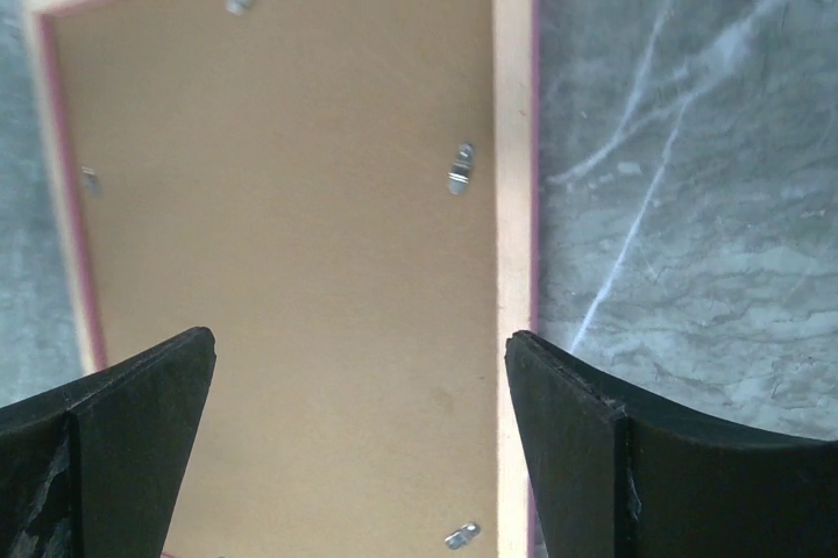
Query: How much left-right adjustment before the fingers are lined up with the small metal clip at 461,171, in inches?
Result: From here, 1.8in to the right.
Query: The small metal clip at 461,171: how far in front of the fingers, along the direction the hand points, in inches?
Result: 4.6in forward.
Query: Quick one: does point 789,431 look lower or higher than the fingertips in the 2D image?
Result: In the 2D image, point 789,431 appears lower than the fingertips.
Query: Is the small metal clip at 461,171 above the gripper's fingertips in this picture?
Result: Yes.
